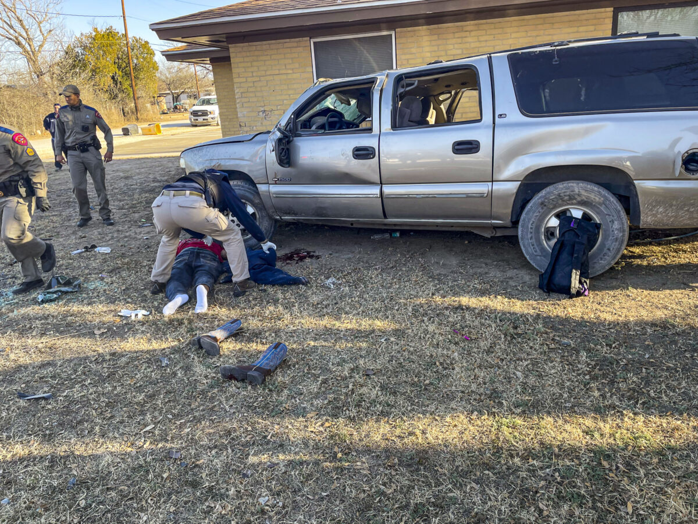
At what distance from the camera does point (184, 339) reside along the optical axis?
4.01 meters

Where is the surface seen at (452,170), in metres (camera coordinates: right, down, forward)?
(0.98, -0.86, 4.70)

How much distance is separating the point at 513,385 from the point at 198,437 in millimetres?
1941

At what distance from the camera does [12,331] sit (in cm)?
435

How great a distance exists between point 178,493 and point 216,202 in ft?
9.29

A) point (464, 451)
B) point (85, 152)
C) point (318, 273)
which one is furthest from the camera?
point (85, 152)

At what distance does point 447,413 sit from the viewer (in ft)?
9.59

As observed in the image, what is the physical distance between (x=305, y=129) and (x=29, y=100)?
95.2ft

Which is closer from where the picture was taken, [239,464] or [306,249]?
[239,464]

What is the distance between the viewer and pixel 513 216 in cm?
467

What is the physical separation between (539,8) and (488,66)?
431cm

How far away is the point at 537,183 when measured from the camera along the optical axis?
4.50m

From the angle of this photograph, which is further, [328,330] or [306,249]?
[306,249]

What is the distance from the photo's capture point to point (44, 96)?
2930 centimetres

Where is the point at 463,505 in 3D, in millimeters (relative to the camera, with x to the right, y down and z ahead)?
(534, 1131, 2311)

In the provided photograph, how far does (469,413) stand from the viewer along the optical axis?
115 inches

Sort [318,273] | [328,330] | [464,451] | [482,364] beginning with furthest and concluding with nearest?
[318,273]
[328,330]
[482,364]
[464,451]

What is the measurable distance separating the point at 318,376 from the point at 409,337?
2.71ft

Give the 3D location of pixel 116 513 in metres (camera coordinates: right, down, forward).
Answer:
(-1.12, 1.21, 2.39)

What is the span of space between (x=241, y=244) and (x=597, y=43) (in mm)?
3652

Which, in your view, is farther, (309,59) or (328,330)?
(309,59)

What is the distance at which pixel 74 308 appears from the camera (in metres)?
4.73

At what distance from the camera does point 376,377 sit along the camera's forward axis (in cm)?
332
